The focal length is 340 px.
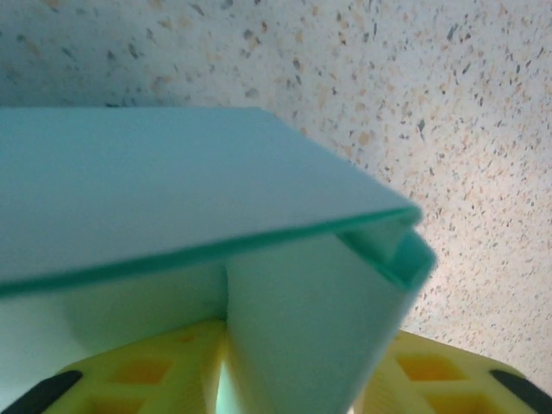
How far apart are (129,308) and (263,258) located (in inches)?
1.51

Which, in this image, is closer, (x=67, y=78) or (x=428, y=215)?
(x=67, y=78)

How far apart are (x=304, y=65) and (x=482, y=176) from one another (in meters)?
0.107

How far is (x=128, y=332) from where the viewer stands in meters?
0.087

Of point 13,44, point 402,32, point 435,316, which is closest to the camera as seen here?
point 13,44

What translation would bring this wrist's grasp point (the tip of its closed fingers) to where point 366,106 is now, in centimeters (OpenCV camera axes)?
(2.7, -6.7, 1.3)

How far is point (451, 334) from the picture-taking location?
186 millimetres

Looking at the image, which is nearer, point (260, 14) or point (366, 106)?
point (260, 14)

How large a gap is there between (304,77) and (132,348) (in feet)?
0.259

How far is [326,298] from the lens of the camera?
0.192 feet

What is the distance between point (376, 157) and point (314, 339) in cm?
7.2

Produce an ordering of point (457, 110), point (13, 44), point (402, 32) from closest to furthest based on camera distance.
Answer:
point (13, 44) → point (402, 32) → point (457, 110)

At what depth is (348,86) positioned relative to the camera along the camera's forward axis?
100 millimetres

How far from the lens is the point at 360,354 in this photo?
2.16 inches

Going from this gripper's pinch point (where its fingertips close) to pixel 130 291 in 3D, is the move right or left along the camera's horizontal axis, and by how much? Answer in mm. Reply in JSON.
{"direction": "left", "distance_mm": 37}

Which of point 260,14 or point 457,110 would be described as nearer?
point 260,14

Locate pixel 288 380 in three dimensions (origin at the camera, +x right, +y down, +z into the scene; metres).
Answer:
(0.002, 0.036, 0.071)

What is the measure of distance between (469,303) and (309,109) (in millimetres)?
155

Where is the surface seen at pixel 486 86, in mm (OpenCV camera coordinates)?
(83, -49, 132)

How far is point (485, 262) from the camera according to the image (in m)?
0.179

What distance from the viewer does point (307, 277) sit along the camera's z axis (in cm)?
6.2

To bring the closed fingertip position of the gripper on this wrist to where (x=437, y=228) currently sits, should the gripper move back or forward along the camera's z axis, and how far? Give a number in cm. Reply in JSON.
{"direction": "forward", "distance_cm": 5.4}

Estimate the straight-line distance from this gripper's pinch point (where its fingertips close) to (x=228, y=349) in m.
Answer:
0.016

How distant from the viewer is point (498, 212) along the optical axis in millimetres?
169

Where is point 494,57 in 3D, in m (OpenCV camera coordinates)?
(0.084, -0.059, 0.129)

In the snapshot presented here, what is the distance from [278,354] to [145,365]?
2.8cm

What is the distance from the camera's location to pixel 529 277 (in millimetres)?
216
